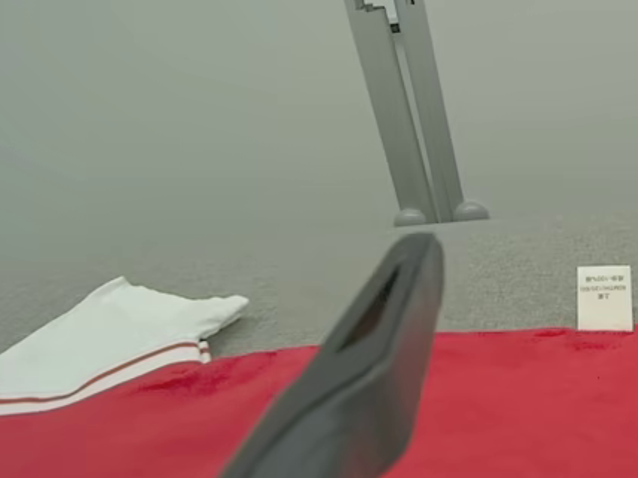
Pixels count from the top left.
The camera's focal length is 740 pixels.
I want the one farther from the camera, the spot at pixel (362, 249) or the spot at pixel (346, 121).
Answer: spot at pixel (346, 121)
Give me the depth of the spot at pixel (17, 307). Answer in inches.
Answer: 22.0
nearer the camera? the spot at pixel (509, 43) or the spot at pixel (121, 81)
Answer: spot at pixel (509, 43)
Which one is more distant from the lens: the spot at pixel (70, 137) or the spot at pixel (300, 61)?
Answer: spot at pixel (70, 137)
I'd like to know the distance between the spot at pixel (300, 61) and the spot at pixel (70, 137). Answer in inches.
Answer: 11.6
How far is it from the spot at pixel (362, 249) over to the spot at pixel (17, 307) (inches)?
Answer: 8.9
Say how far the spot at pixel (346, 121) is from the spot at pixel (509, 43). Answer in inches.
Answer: 7.9
